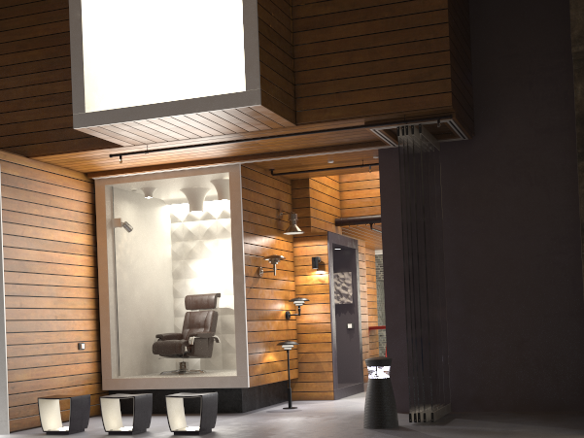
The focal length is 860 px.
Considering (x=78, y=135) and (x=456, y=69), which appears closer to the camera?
(x=456, y=69)

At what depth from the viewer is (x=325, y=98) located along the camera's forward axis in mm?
8818

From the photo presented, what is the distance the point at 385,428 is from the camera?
815 cm

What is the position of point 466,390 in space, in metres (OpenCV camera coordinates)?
(1.94, 1.90, 9.36)

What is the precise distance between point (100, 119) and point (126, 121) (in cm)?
30

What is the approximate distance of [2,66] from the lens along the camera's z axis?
10309 mm

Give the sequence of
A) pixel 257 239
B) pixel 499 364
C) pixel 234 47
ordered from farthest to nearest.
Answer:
pixel 257 239 → pixel 234 47 → pixel 499 364

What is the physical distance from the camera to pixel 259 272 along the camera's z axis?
10.7 m

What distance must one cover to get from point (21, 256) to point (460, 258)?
4885mm

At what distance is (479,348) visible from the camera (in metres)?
9.37

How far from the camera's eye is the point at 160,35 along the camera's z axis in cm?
1031

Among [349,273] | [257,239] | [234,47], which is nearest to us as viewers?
[234,47]

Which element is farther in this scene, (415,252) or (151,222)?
(151,222)

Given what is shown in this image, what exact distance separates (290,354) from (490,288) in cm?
324

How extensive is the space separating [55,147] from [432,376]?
4.91 m

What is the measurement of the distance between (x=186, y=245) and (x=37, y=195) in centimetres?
285

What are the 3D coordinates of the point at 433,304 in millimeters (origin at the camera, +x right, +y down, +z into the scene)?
(1448, 869, 8697)

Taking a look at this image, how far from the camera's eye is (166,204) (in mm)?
12565

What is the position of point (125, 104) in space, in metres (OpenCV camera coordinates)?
(-1.76, -1.20, 9.43)

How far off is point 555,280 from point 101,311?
18.3 ft

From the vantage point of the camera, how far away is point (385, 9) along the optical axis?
868cm

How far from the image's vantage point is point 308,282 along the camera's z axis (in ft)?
38.8
